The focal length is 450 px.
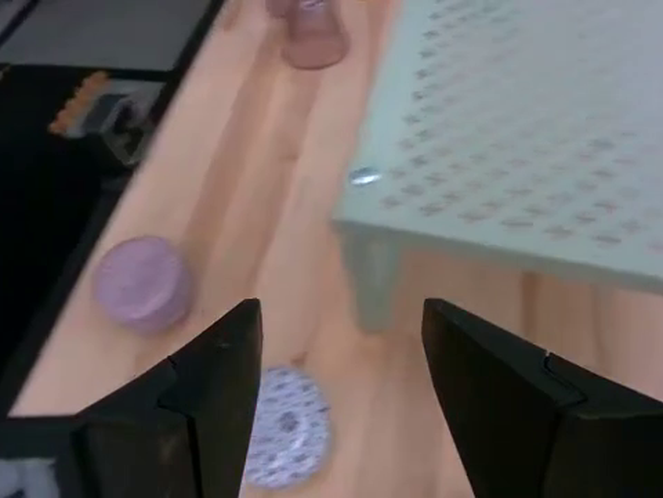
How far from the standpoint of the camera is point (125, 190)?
37.9 centimetres

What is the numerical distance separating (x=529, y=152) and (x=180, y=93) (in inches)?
14.07

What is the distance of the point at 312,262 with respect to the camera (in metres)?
0.330

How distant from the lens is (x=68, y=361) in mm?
302

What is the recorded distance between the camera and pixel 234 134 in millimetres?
403

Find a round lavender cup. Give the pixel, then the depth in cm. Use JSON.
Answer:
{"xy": [144, 282], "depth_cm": 28.5}

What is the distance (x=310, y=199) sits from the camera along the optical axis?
0.360 metres

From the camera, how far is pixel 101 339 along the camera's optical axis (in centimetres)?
30.9

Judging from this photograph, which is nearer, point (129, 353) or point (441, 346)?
point (441, 346)

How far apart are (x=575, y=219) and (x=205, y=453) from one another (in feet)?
0.540

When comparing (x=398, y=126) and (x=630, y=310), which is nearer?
(x=398, y=126)

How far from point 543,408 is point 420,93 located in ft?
0.595

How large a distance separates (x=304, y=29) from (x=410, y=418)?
0.353 metres

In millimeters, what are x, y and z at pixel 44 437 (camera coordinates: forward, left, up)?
(32, 21, -14)

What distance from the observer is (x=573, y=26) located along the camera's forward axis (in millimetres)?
232

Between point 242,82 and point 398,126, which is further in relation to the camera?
point 242,82

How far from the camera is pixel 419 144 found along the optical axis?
0.201 metres

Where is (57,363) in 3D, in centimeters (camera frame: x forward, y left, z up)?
(30.2, 19.1, -7.9)
